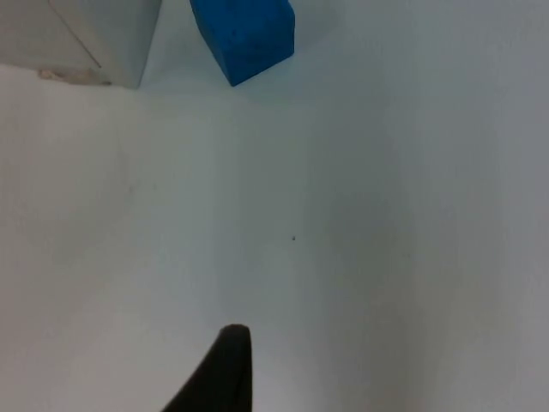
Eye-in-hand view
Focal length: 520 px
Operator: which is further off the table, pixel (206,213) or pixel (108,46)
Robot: pixel (108,46)
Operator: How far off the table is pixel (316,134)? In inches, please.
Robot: 0.0 inches
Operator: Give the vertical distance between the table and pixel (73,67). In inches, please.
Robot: 1.2 inches
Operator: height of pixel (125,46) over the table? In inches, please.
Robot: 1.5 inches
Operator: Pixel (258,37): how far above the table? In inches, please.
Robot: 1.7 inches
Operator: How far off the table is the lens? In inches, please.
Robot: 13.0 inches
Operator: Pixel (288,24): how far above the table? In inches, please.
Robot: 1.6 inches
